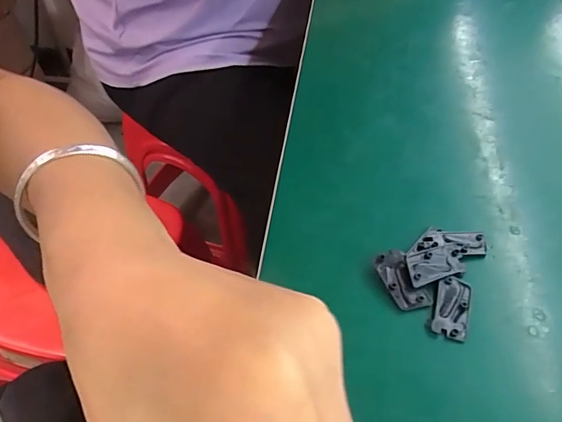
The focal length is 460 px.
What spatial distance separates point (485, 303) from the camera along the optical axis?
9.00 inches

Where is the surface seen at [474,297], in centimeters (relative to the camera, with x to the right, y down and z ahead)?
(9.7, 4.4, 23.0)

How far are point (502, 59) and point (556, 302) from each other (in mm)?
221

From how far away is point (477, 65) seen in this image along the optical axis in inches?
14.27

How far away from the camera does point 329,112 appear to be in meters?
0.337

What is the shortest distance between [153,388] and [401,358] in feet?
0.434

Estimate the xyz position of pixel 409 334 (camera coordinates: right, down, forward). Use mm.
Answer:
(62, 60, 221)

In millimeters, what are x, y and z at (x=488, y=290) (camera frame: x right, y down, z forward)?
(106, 41, 234)

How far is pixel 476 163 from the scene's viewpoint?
29.3 centimetres

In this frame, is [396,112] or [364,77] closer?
[396,112]

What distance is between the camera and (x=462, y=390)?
0.667 feet

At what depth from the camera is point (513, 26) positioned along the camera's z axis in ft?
1.308

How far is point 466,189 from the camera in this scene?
278mm

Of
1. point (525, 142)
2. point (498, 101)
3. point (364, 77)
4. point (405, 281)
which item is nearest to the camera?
point (405, 281)

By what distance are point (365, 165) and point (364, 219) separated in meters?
0.047

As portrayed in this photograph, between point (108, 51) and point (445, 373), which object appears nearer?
point (445, 373)

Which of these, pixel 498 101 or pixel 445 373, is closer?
pixel 445 373

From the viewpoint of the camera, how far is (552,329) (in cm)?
22.0

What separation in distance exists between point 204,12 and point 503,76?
393mm

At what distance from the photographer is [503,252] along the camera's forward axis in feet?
0.817

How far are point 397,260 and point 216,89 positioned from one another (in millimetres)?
454

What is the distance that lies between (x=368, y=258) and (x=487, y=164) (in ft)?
0.372

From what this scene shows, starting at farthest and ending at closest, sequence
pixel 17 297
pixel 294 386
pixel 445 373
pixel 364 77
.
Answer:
pixel 17 297, pixel 364 77, pixel 445 373, pixel 294 386
